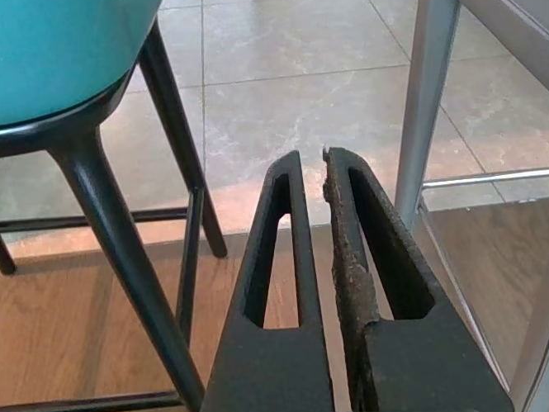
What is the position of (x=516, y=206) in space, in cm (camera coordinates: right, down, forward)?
(48.1, 0.0, 105.0)

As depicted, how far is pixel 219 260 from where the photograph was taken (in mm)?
991

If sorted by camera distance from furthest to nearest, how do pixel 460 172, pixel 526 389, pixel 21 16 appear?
pixel 460 172, pixel 526 389, pixel 21 16

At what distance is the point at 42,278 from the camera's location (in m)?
0.976

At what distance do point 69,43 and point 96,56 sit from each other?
0.024m

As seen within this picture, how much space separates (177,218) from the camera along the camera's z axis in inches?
35.22

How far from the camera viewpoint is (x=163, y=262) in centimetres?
99.8

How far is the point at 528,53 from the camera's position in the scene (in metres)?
0.402

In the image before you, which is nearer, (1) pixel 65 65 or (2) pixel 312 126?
(1) pixel 65 65

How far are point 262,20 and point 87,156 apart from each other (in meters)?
1.454

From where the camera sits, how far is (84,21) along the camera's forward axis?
33.6 cm

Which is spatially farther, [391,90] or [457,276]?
[391,90]

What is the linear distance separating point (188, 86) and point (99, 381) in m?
0.883

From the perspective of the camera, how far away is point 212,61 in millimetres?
1564

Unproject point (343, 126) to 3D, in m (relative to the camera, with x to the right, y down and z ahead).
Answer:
(0.166, -0.193, 1.286)

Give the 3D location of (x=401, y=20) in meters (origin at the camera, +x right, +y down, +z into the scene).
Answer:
(0.417, -0.611, 1.713)

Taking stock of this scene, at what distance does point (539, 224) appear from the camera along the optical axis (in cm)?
101.2

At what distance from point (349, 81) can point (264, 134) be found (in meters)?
0.329

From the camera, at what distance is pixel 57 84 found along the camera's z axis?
0.351 m

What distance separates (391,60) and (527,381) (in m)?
1.172

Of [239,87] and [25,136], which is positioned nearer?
[25,136]

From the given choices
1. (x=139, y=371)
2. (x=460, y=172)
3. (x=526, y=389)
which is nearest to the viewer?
(x=526, y=389)

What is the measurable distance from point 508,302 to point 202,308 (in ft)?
1.684
